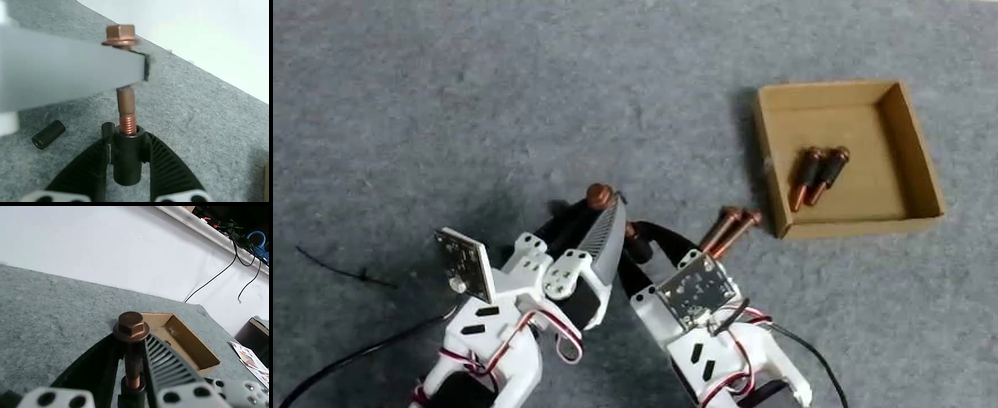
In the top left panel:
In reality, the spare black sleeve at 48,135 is 0.7 in wide.
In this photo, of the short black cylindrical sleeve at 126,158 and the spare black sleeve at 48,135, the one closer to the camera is the short black cylindrical sleeve.
